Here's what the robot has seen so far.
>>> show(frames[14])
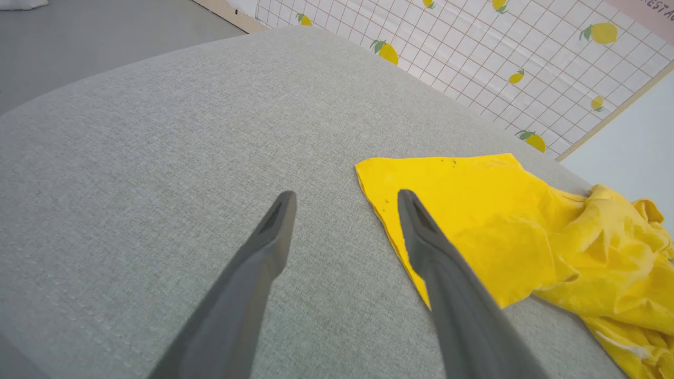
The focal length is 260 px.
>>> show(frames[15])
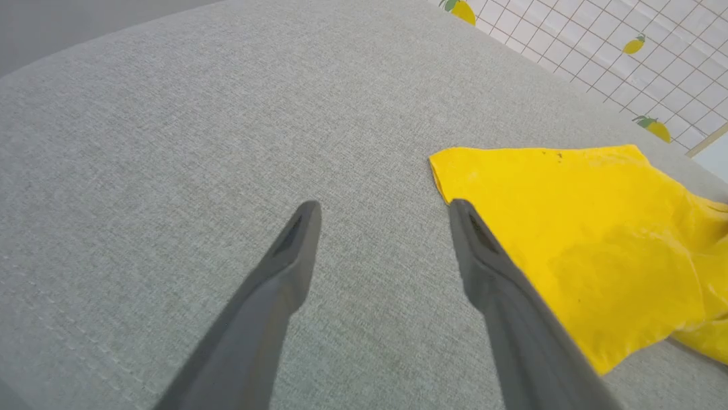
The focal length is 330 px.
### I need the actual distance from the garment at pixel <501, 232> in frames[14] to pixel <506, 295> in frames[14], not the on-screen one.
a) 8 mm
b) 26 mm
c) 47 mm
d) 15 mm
c

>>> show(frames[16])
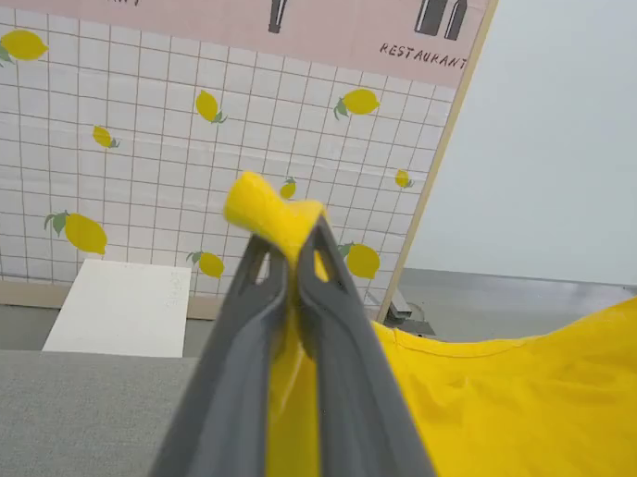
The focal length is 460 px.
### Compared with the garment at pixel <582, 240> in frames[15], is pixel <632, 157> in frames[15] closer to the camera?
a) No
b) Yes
a

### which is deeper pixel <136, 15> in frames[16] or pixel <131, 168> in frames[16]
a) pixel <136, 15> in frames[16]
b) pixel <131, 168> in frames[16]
b

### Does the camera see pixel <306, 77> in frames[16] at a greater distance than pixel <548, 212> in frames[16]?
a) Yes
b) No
b

